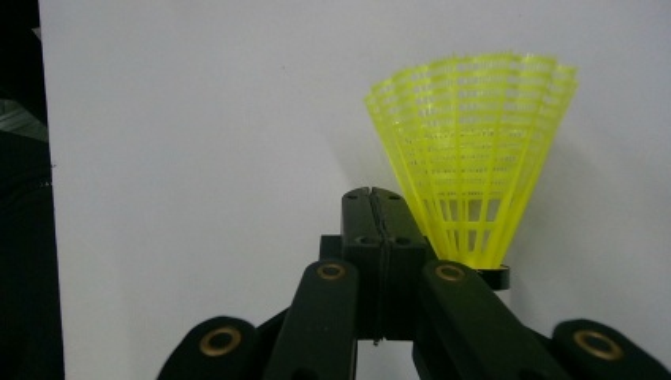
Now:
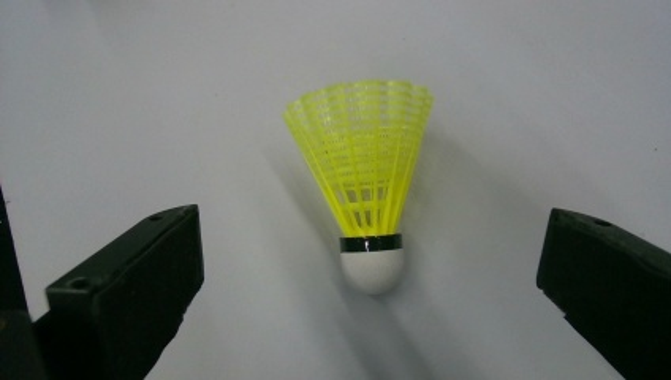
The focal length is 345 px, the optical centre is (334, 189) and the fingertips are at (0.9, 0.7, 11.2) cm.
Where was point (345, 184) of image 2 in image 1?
[442, 195]
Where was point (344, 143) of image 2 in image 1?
[447, 140]
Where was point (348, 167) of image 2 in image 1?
[450, 173]
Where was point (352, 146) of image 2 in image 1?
[458, 145]
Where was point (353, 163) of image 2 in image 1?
[457, 169]
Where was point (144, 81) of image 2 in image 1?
[205, 50]
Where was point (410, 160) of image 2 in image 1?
[536, 170]
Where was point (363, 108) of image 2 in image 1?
[482, 93]
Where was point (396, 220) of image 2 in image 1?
[505, 252]
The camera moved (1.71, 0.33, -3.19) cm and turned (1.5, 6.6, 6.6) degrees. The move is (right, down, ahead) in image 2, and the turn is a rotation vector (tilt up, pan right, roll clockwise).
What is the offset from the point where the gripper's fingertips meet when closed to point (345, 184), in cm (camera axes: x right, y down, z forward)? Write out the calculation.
In image 1: (442, 195)
Lens distortion: small
Corrected for the turn = (442, 195) rotated by (-1.5, -6.6, -6.6) degrees = (400, 194)
Disparity in x = 400 - 345 = 55 px
Pixels from centre = 400 - 334 = 66 px
Depth = (focal length * move right - pixels from centre * move ahead) / disparity = (345 * 1.71 - 66 * (-3.19)) / 55 = (589.95 - (-210.54)) / 55 = 800.49 / 55 = 14.6 cm
Right of the camera = (x - centre x) * depth / focal length = (345 - 334) * 14.6 / 345 = 0.5 cm
Down from the camera = (y - centre y) * depth / focal length = (184 - 189) * 14.6 / 345 = -0.2 cm
From the fingertips = (right, down, depth) - fingertips = (0.5, -0.2, 14.6) - (0.9, 0.7, 11.2) = (-0.4, -0.9, 3.4) cm
Between the fingers? no
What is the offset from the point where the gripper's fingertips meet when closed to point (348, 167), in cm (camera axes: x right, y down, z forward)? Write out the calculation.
In image 1: (450, 173)
Lens distortion: small
Corrected for the turn = (450, 173) rotated by (-1.5, -6.6, -6.6) degrees = (405, 172)
Disparity in x = 405 - 348 = 57 px
Pixels from centre = 405 - 334 = 71 px
Depth = (focal length * move right - pixels from centre * move ahead) / disparity = (345 * 1.71 - 71 * (-3.19)) / 57 = (589.95 - (-226.49)) / 57 = 816.44 / 57 = 14.3 cm
Right of the camera = (x - centre x) * depth / focal length = (348 - 334) * 14.3 / 345 = 0.6 cm
Down from the camera = (y - centre y) * depth / focal length = (167 - 189) * 14.3 / 345 = -0.9 cm
From the fingertips = (right, down, depth) - fingertips = (0.6, -0.9, 14.3) - (0.9, 0.7, 11.2) = (-0.3, -1.6, 3.1) cm
Between the fingers? no
